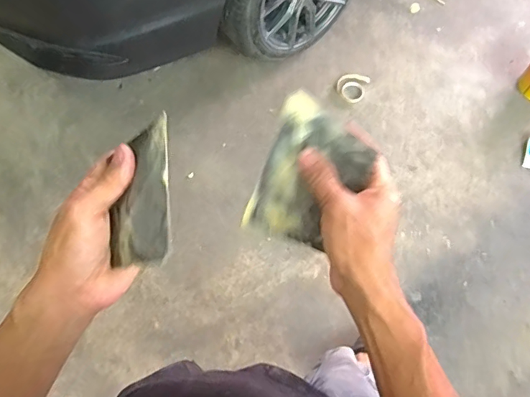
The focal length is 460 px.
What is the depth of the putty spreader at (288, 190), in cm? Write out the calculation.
Endpoints: (318, 102), (270, 235)
Actual size ~ 13.6 cm
Size in the image = sqrt((318 - 270)**2 + (235 - 102)**2) = 141 px
Distance from the camera = focal length * actual size / size in the image = 460 * 13.6 / 141 = 44.4 cm
